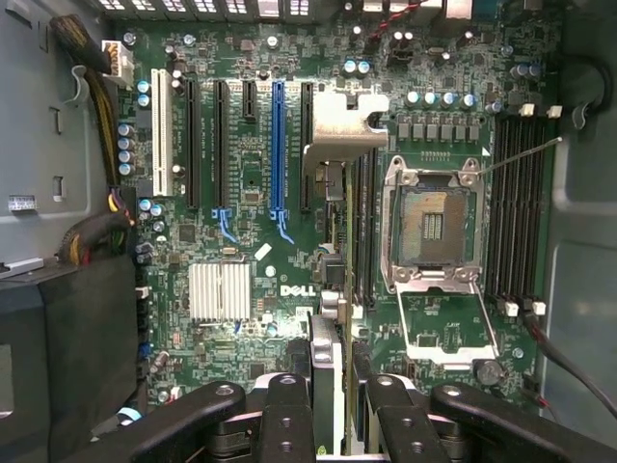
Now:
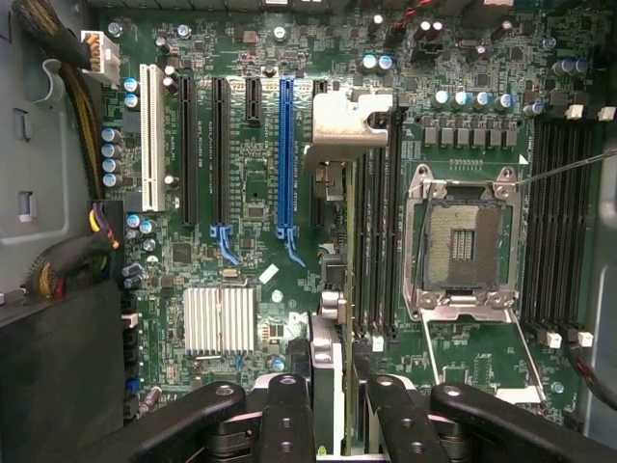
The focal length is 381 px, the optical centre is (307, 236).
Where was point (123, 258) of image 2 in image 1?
[136, 238]
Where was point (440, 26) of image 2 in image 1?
[410, 36]
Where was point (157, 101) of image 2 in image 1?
[166, 101]
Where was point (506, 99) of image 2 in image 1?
[469, 99]
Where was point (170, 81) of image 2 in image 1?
[177, 83]
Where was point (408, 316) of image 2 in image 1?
[385, 290]
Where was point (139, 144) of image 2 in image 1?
[150, 138]
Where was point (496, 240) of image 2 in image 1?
[463, 222]
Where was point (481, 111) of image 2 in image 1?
[448, 109]
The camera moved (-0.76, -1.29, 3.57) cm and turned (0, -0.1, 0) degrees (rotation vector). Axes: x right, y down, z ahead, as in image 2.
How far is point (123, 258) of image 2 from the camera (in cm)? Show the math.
In image 1: (136, 238)
Lens distortion: small
With the camera's turn undone = (136, 238) rotated by (0, 0.1, 0) degrees = (137, 238)
Parallax in y = 238 - 258 = -20 px
Pixels from centre = 238 - 236 = 2 px
Depth = (focal length * move down - pixels from centre * move ahead) / parallax = (381 * (-1.29) - 2 * 3.57) / (-20) = (-491.49 - 7.14) / (-20) = -498.63 / (-20) = 24.9 cm
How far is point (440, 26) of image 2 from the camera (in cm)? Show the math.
In image 1: (410, 36)
Lens distortion: small
With the camera's turn undone = (410, 36) rotated by (0, 0.1, 0) degrees = (411, 36)
Parallax in x = 411 - 440 = -29 px
Pixels from centre = 411 - 307 = 104 px
Depth = (focal length * move right - pixels from centre * move ahead) / parallax = (381 * (-0.76) - 104 * 3.57) / (-29) = (-289.56 - 371.28) / (-29) = -660.84 / (-29) = 22.8 cm
